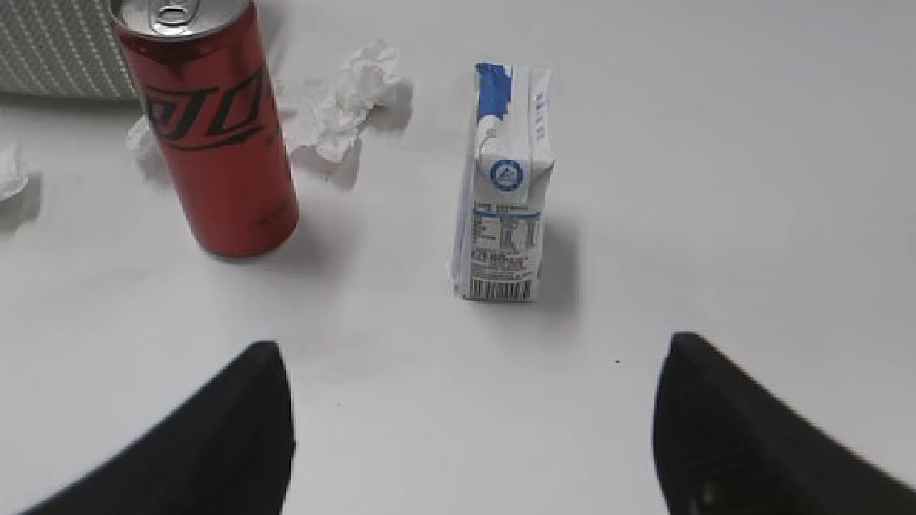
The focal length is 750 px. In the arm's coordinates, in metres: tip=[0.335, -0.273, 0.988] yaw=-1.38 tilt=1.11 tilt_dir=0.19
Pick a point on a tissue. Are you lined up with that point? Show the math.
Tissue: pixel (10, 179)
Going straight down, the gripper lands: below the picture
Gap right in the picture ≈ -0.240 m
Gap up in the picture ≈ 0.226 m
Picture right, in the arm's axes = (cos(yaw), sin(yaw)) = (cos(-1.38), sin(-1.38)) = (0.190, -0.982)
Picture up, in the arm's axes = (-sin(yaw), cos(yaw)) = (0.982, 0.190)
Move = gap right × picture right + gap up × picture up = -0.240 × (0.190, -0.982) + 0.226 × (0.982, 0.190) = (0.176, 0.279) m
Target = tip + move = (0.335, -0.273) + (0.176, 0.279) = (0.511, 0.006) m
Distance to move = √(0.176² + 0.279²) = 0.330 m
Lined up (within 0.02 m)? 0.330 ≥ 0.02, so no
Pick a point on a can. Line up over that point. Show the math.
Can: pixel (183, 13)
Going straight down, the gripper lands: below the picture
Gap right in the picture ≈ -0.111 m
Gap up in the picture ≈ 0.202 m
Picture right, in the arm's axes = (cos(yaw), sin(yaw)) = (cos(-1.38), sin(-1.38)) = (0.190, -0.982)
Picture up, in the arm's axes = (-sin(yaw), cos(yaw)) = (0.982, 0.190)
Move = gap right × picture right + gap up × picture up = -0.111 × (0.190, -0.982) + 0.202 × (0.982, 0.190) = (0.177, 0.147) m
Target = tip + move = (0.335, -0.273) + (0.177, 0.147) = (0.512, -0.126) m
Distance to move = √(0.177² + 0.147²) = 0.230 m
Already lined up (within 0.02 m)? 0.230 ≥ 0.02, so no
